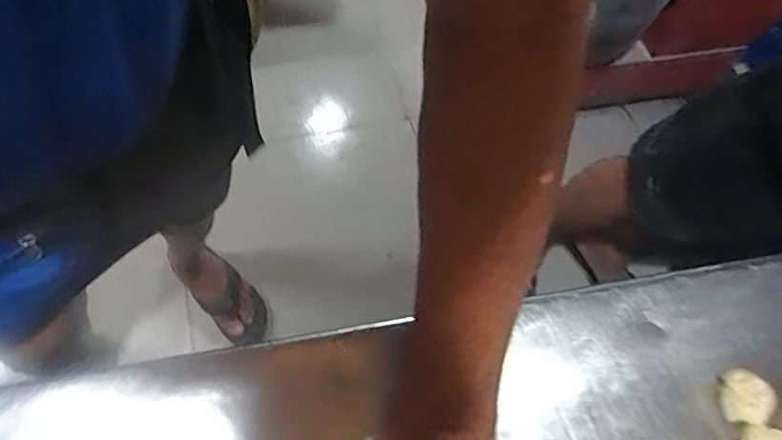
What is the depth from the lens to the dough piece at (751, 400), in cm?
35.8
